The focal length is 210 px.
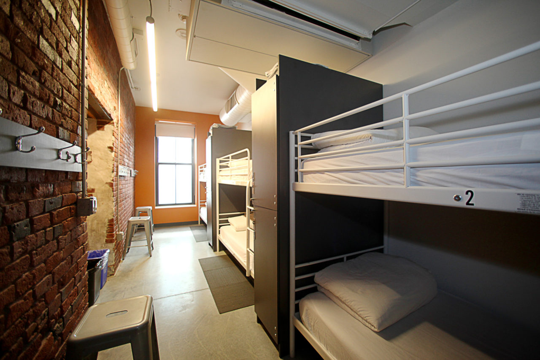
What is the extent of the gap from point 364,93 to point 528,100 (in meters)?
1.08

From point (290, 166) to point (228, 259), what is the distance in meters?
2.60

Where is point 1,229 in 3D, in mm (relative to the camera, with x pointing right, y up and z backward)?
(-1042, -191, -829)

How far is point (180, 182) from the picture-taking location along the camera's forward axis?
645 cm

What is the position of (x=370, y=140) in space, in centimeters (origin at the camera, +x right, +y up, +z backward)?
(58, 23, -124)

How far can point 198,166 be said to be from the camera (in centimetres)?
638

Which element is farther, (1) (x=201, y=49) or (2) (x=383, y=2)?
(1) (x=201, y=49)

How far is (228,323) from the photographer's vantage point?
79.6 inches

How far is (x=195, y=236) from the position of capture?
16.5ft

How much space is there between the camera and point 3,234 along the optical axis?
2.76 feet

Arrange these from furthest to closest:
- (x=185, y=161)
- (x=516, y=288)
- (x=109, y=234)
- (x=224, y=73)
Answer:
1. (x=185, y=161)
2. (x=224, y=73)
3. (x=109, y=234)
4. (x=516, y=288)

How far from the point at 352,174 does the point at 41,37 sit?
1.75m

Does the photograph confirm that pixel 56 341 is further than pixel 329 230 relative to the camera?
No

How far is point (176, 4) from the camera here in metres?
2.29

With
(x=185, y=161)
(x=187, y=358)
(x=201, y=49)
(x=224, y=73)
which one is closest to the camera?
(x=187, y=358)

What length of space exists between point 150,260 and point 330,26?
162 inches

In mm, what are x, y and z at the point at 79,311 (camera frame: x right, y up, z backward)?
(-1350, -935, -1518)

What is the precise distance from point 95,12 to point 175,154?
4.41 m

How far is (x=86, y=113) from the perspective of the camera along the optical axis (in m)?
1.70

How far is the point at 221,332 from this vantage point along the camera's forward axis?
6.27 feet

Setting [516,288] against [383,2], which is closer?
[516,288]

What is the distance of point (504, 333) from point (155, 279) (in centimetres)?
340

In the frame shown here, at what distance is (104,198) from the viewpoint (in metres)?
2.98
